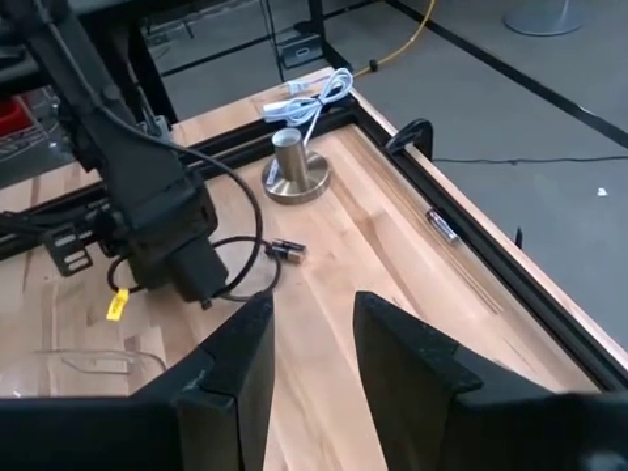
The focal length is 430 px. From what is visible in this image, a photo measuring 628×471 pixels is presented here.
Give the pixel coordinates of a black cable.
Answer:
[258, 220]

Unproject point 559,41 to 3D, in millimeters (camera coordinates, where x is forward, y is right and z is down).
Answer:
(2343, 1292, -1030)

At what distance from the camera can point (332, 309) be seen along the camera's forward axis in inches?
18.46

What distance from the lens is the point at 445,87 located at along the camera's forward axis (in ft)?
7.280

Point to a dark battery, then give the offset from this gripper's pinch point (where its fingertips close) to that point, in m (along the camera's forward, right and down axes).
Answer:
(285,249), offset (0.411, -0.037, -0.002)

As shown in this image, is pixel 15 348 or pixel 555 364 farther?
pixel 15 348

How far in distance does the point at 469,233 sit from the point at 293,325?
0.223 meters

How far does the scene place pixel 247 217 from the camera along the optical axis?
1.895 feet

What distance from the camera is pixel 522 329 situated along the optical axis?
1.406 ft

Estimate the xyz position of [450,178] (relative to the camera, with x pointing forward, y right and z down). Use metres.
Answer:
(1.787, 0.554, -0.233)

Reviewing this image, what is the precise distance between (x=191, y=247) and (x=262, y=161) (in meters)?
0.295

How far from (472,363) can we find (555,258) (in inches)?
63.75

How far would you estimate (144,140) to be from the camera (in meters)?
0.318

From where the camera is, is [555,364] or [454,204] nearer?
[555,364]

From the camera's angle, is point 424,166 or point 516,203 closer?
point 424,166

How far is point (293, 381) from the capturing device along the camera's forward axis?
422 millimetres

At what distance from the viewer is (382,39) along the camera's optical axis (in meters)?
2.626

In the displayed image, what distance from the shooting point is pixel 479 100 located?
210.6 cm

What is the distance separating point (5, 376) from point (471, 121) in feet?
6.595
